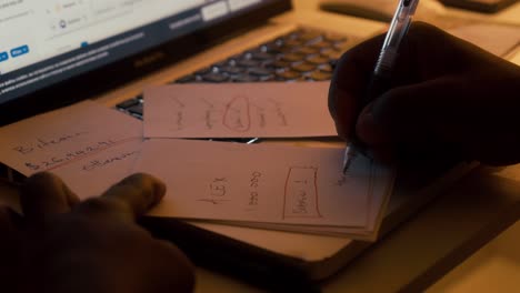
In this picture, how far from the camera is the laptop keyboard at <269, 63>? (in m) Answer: ~0.968m.
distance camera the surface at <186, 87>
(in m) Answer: ~0.915m.
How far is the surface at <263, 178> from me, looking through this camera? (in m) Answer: ~0.763m.
